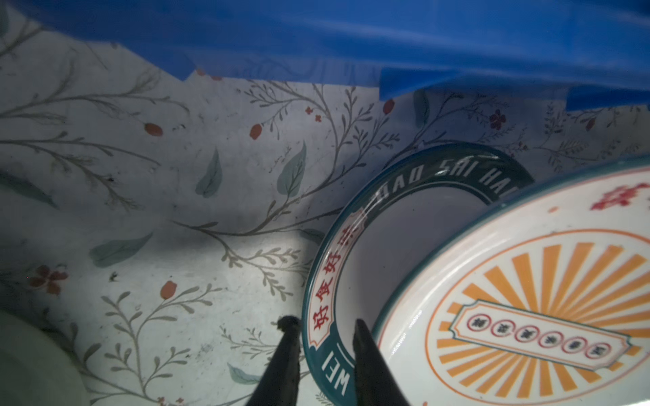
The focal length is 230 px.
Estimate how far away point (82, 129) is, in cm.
10.8
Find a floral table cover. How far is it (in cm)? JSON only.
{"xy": [177, 190], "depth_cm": 12.4}
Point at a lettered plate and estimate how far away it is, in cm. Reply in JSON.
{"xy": [434, 190], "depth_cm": 15.6}
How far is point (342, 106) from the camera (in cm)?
13.7
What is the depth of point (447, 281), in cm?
10.1
